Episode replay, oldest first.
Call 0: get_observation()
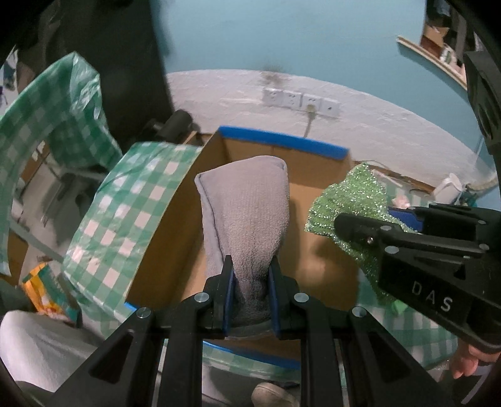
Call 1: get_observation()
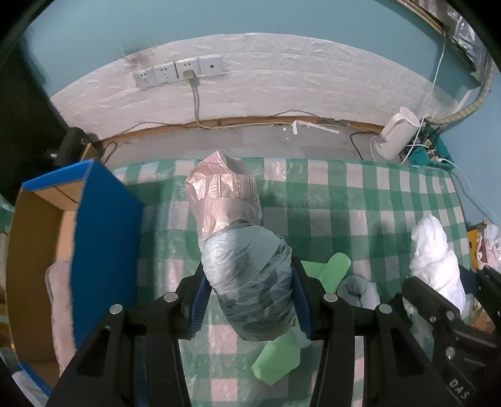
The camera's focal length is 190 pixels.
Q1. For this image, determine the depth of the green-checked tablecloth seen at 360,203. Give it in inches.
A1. approximately 9.7 inches

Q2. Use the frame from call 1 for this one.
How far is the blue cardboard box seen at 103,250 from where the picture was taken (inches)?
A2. approximately 5.7 inches

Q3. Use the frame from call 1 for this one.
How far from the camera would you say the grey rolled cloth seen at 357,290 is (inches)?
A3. approximately 7.2 inches

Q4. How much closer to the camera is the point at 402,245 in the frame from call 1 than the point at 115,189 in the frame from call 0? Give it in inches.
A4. 5.9 inches

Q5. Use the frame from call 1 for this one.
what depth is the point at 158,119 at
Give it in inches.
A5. approximately 28.5 inches

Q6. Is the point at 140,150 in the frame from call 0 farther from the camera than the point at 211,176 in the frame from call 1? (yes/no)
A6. yes

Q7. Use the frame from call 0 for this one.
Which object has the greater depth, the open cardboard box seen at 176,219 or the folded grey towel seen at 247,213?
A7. the open cardboard box

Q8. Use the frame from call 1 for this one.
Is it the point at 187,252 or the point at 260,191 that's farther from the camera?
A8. the point at 260,191

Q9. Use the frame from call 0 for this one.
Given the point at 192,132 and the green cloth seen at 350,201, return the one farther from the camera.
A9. the point at 192,132

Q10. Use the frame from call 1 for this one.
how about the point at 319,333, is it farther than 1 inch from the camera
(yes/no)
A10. yes

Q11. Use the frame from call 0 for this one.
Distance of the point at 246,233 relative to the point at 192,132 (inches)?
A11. approximately 38.2 inches

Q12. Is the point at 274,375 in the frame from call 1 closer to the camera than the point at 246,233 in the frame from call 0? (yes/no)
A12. no

